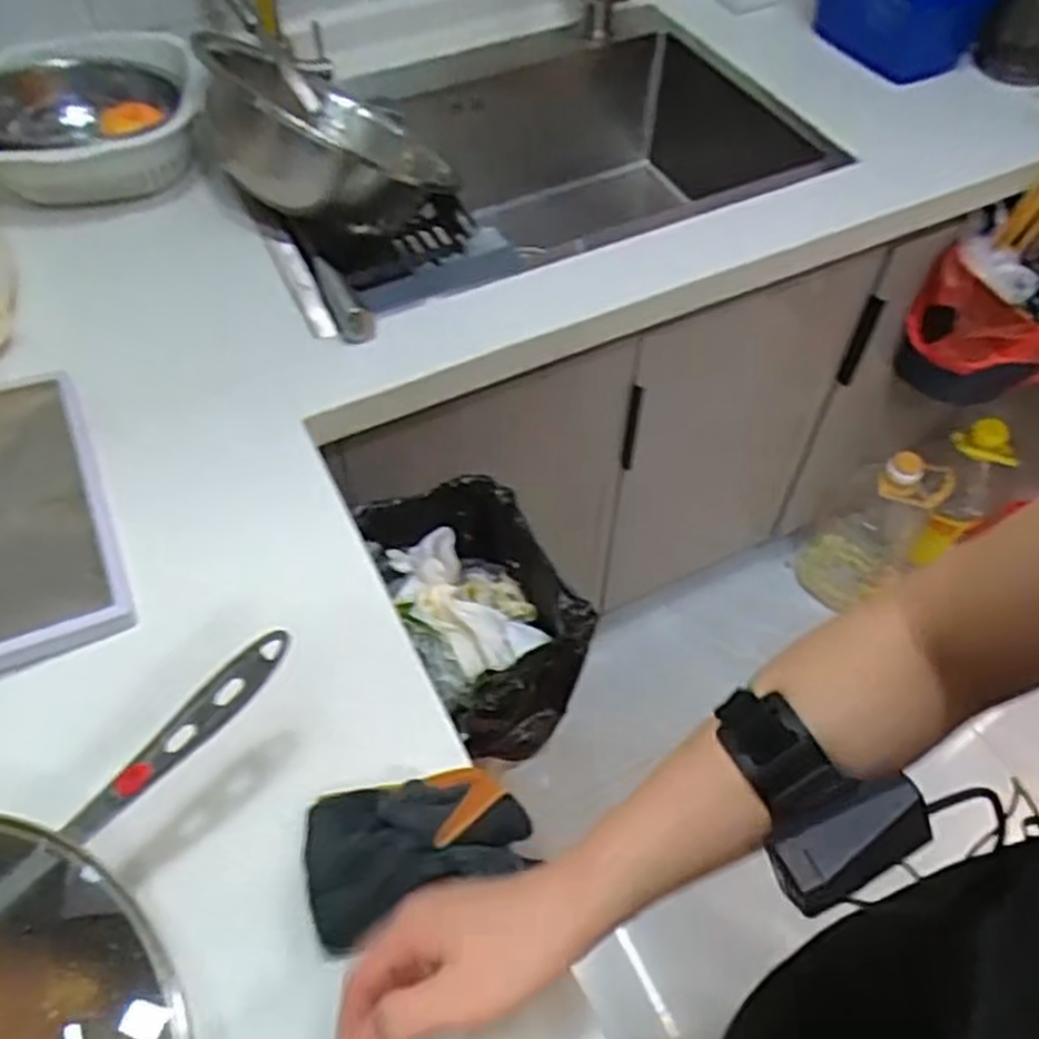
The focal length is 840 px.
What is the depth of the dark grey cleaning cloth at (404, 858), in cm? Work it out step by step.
Edges: (309, 910), (523, 807)
Actual size ≈ 14.3 cm
Size in the image = √((523 - 309)² + (910 - 807)²) = 237 px
Depth = focal length × actual size / size in the image = 840 × 14.3 / 237 = 50.7 cm
